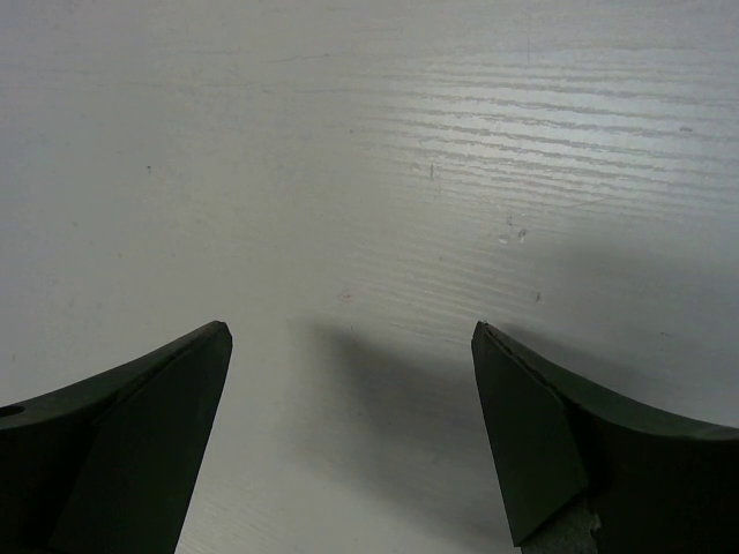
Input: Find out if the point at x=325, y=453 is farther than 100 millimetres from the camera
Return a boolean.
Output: True
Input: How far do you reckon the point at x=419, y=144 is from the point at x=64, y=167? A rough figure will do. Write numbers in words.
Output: Two hundred sixteen millimetres.
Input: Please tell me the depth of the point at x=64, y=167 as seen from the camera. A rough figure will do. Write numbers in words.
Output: Two hundred sixty millimetres.
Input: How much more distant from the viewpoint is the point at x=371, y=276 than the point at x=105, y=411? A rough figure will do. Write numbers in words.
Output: One hundred seven millimetres.
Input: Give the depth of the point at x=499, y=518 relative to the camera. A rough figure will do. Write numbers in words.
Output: One hundred seventy-seven millimetres.
